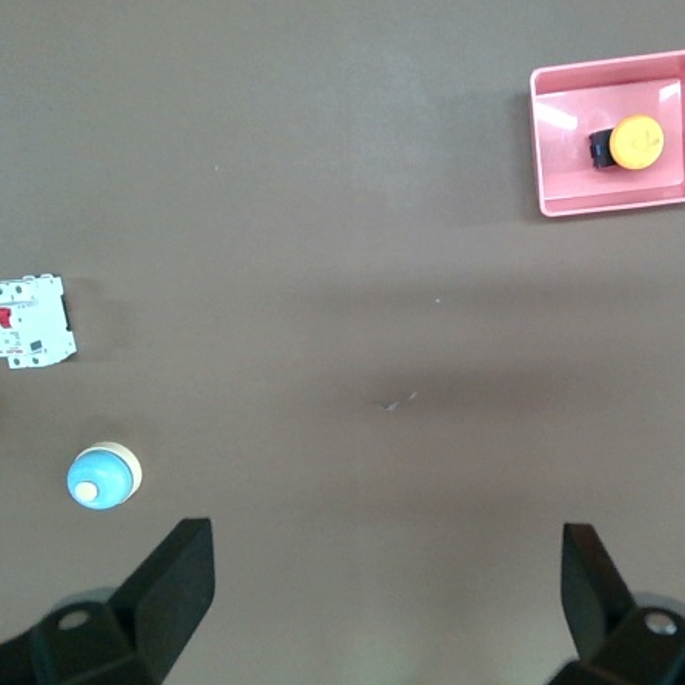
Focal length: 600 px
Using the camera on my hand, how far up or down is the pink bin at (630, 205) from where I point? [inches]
4.5 inches up.
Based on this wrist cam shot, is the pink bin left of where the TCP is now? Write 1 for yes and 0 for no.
0
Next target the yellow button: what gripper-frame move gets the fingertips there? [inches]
6.5 inches to the right, 6.3 inches up and 11.4 inches forward.
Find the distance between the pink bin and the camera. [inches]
18.0 inches.
